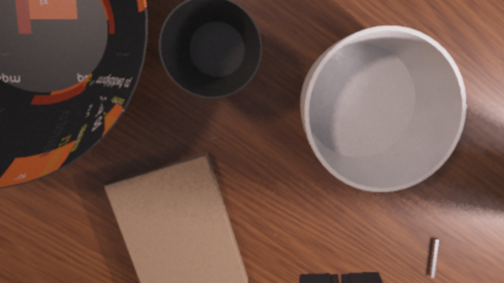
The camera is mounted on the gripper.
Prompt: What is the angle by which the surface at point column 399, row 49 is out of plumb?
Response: 8°

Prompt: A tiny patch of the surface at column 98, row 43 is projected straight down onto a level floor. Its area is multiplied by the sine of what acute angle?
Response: 90°

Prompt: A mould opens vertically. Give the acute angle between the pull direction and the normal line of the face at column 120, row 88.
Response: 65°

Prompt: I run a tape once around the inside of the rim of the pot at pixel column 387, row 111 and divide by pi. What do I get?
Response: 4.9 inches

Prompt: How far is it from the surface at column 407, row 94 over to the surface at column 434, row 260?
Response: 7.0 inches

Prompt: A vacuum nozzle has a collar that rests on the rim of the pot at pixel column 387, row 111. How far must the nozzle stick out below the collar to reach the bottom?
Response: 3.0 inches

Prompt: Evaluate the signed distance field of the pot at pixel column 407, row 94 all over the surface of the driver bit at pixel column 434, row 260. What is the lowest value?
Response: 4.2 inches

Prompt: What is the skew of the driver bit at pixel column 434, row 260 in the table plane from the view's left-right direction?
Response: 87°

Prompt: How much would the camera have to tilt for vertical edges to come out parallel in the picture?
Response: 79°

